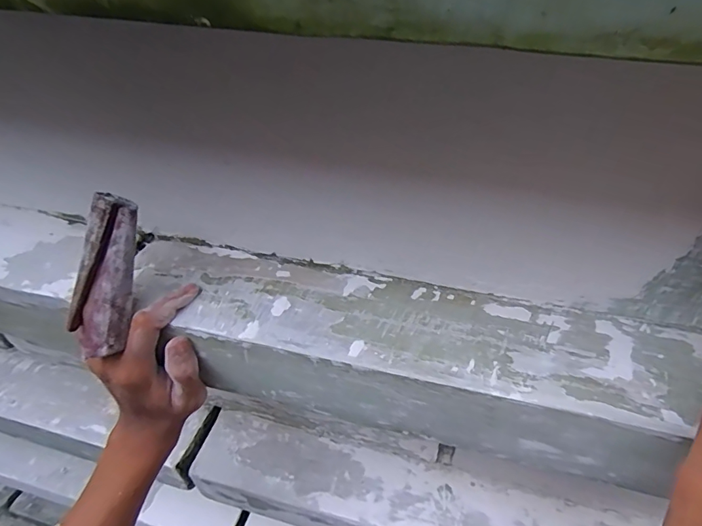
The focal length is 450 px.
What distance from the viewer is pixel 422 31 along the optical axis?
140 mm

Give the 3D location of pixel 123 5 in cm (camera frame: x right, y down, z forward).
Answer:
(-8.1, -9.2, 16.4)

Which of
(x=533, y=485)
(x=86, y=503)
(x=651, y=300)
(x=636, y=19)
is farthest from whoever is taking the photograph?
(x=533, y=485)

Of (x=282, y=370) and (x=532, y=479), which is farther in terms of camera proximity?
(x=532, y=479)

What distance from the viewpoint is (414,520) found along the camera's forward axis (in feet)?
1.552

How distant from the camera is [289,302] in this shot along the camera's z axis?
0.334 m

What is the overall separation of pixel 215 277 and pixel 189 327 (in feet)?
0.172

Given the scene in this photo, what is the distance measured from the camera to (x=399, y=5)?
0.137 metres

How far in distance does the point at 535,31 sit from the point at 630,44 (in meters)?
0.027

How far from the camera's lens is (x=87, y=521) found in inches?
13.30

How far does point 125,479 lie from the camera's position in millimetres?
348

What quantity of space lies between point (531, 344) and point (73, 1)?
301 millimetres

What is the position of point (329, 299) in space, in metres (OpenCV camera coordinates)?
(-0.015, 0.028, 0.335)

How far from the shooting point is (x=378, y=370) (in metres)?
0.289

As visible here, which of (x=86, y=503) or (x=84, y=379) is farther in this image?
(x=84, y=379)

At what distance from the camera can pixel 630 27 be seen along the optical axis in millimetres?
123

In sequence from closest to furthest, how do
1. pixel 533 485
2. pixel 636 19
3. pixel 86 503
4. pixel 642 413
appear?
pixel 636 19
pixel 642 413
pixel 86 503
pixel 533 485

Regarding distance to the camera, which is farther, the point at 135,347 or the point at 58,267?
the point at 58,267

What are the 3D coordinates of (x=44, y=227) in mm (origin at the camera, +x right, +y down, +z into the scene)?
(-275, -32, 410)

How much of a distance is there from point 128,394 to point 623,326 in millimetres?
360

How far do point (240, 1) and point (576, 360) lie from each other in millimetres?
275

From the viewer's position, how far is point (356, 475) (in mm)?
511

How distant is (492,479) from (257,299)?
36.0cm
